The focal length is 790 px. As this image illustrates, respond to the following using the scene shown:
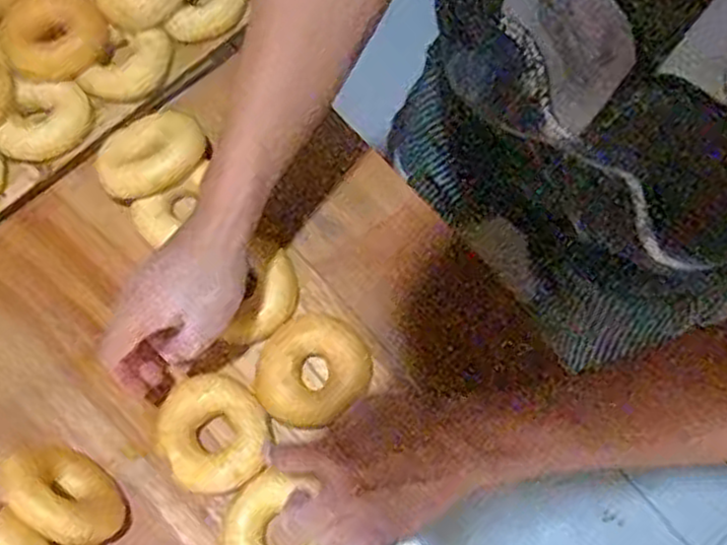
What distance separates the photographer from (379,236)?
703 millimetres

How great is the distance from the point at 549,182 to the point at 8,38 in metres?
0.49

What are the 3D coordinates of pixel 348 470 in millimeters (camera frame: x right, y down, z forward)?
(-9, 124, 497)

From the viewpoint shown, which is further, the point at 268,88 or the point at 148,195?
the point at 148,195

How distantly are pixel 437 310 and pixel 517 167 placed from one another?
0.15 meters

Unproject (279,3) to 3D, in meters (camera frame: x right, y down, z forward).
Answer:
(-0.050, -0.161, 0.473)

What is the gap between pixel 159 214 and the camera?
2.284ft

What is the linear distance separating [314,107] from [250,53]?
0.173 ft

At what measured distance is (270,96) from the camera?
49.3 cm

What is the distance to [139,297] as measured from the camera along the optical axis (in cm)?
53.0

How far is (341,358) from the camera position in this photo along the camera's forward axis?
62.9cm

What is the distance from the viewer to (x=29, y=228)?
2.300 ft

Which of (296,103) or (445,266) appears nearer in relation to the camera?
(296,103)

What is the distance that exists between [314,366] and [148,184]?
20.9 centimetres

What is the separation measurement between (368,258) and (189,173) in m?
0.17

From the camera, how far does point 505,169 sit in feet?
2.26

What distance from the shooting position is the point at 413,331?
0.64 meters

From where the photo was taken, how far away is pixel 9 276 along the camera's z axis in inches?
27.03

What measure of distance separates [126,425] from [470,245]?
321 mm

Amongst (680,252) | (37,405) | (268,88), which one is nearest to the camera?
(680,252)

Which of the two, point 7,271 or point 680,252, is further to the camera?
point 7,271

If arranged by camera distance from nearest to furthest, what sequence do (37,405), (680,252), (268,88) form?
(680,252) < (268,88) < (37,405)

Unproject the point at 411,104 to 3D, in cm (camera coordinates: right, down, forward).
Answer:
(4.9, -17.1, 80.0)
